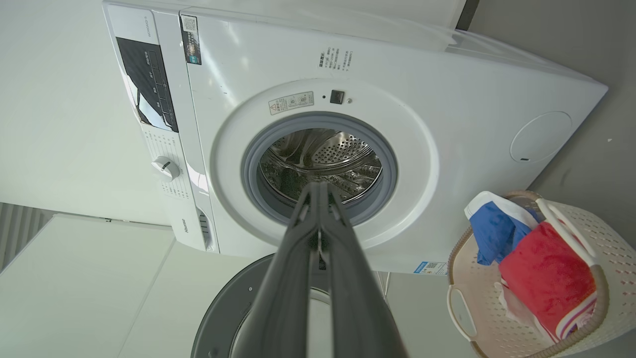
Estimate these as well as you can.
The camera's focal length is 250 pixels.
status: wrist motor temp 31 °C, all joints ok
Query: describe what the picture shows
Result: A sideways view past a dark gripper of a white front-loading washing machine with its round door open, next to a light plastic basket holding red, blue and white fabric.
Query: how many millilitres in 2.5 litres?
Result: 2.5 litres is 2500 millilitres.
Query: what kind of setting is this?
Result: It's an indoor laundry area with pale walls and a grey floor.
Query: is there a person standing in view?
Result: No, there's nobody in view.
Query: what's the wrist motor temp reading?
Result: The wrist motor temp is 31 °C.
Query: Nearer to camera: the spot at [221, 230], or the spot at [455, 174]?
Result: the spot at [455, 174]
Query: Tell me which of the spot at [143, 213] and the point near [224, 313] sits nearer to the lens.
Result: the point near [224, 313]
